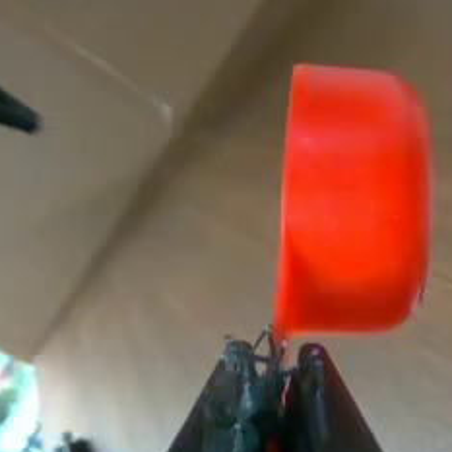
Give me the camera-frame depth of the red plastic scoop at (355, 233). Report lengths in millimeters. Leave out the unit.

91

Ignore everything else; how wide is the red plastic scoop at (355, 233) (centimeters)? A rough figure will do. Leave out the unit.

2

